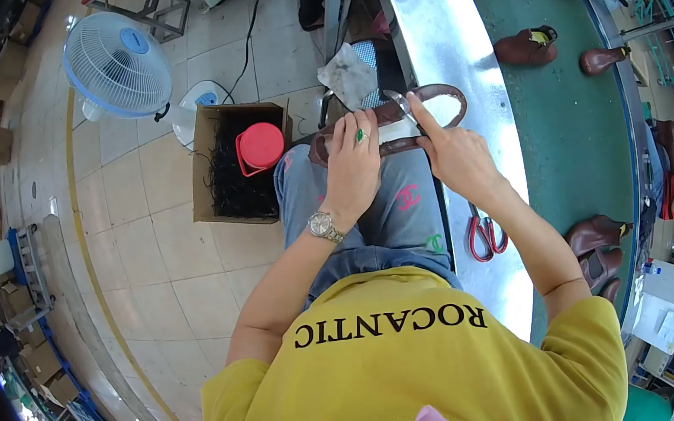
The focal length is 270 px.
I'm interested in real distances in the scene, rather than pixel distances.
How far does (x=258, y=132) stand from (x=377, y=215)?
18.17 inches

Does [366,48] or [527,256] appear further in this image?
[366,48]

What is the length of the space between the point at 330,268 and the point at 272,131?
47.9 cm

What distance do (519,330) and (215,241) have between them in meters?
1.348

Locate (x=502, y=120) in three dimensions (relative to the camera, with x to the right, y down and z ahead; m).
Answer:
(0.368, -0.204, 0.489)

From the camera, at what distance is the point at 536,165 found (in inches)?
21.06

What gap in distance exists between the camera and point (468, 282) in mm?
532

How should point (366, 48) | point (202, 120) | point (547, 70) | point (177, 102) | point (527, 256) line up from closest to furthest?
point (527, 256)
point (547, 70)
point (366, 48)
point (202, 120)
point (177, 102)

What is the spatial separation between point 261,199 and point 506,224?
0.945 meters

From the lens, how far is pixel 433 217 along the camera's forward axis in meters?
0.506

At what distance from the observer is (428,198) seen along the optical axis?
496mm

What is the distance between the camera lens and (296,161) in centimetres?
51.1

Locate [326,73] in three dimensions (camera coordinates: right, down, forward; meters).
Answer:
(-0.040, -0.421, 0.740)

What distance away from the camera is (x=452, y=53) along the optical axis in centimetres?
46.9

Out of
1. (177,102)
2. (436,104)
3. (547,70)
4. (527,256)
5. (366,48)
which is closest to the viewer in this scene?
(527,256)

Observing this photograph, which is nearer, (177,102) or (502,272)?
(502,272)

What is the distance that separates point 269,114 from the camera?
934 millimetres

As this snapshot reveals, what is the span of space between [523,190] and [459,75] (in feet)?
0.998

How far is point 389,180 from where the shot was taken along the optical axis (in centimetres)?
51.8

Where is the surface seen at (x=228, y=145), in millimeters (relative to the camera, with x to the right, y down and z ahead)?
(-437, -251, 978)

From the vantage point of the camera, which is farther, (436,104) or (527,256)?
(436,104)

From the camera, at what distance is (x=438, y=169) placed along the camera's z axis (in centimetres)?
30.2

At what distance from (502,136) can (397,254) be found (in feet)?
1.172
